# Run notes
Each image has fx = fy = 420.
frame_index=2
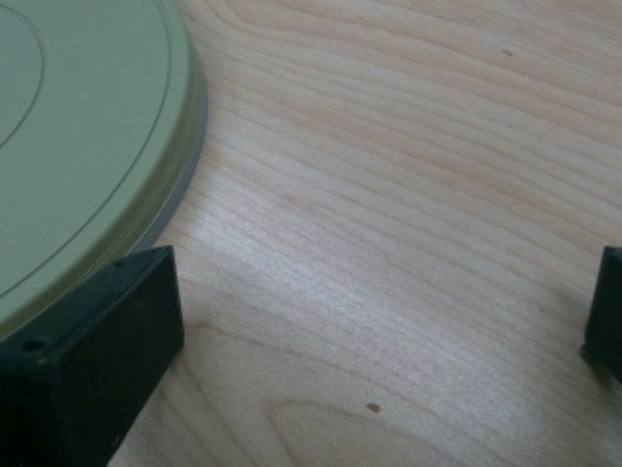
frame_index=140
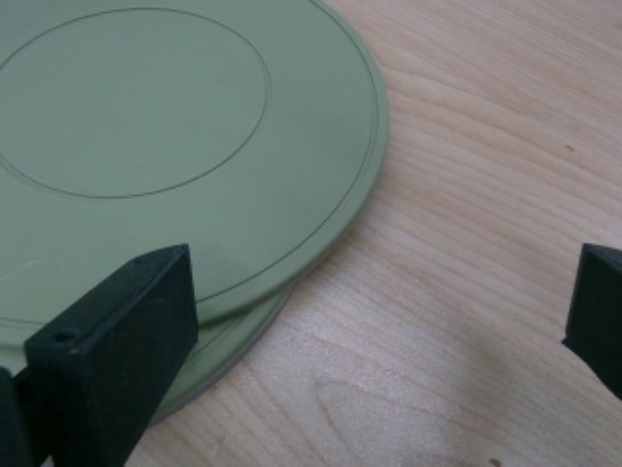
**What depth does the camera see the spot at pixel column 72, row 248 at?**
Around 99 millimetres

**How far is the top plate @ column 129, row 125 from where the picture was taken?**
Around 117 millimetres

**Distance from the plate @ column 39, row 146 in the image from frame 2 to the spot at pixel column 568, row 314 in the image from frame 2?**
Around 135 millimetres

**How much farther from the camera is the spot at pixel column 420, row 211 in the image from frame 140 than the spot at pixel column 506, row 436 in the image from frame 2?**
53 millimetres

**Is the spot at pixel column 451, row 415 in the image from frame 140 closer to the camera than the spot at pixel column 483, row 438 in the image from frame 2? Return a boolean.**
False

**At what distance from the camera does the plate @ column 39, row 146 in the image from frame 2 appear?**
Around 111 millimetres

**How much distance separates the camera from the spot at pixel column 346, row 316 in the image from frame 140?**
Around 119 millimetres

